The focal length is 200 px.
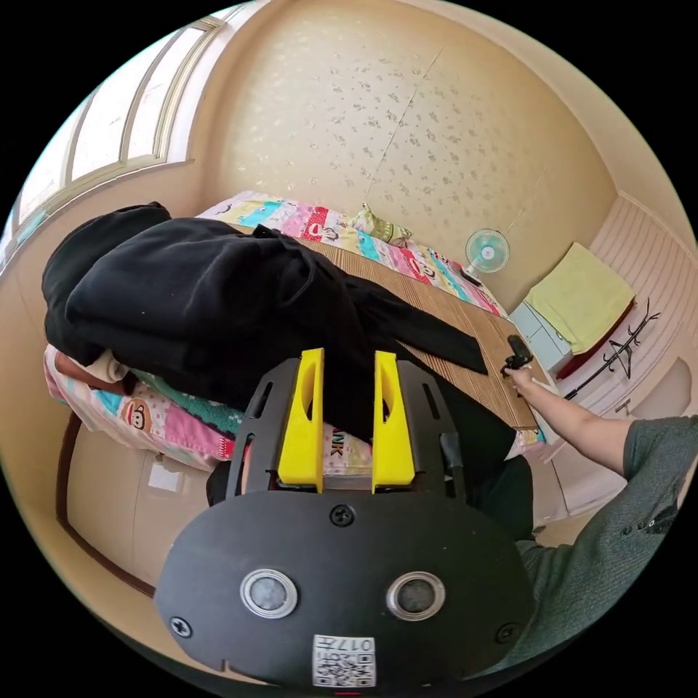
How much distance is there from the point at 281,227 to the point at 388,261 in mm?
708

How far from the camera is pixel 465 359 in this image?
82.4 centimetres

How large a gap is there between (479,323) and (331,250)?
1012mm

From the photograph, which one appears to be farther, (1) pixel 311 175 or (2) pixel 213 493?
(1) pixel 311 175

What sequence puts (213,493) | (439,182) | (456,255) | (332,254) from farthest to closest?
(456,255) → (439,182) → (332,254) → (213,493)

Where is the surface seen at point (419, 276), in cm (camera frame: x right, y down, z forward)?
(45.3, -54.2, 130.3)

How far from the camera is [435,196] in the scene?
145.7cm

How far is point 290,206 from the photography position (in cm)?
134.7

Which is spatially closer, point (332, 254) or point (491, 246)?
point (332, 254)

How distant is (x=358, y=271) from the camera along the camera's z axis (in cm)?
97.5

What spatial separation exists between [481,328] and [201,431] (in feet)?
4.609

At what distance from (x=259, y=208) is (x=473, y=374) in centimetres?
169.9

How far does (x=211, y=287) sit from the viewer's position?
0.164 m

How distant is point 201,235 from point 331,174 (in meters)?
1.689

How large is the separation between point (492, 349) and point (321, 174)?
1876mm

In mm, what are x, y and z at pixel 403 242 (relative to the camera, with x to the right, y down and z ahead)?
(440, -979, 1585)

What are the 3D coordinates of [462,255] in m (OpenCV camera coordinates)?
(1.189, -1.085, 1.881)

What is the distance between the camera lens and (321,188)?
142.4 centimetres

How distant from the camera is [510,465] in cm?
61.7

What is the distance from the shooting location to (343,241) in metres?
1.185

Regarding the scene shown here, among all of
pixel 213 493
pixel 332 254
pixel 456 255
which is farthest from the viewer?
pixel 456 255

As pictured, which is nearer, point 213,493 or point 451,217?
point 213,493

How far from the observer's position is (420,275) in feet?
4.341
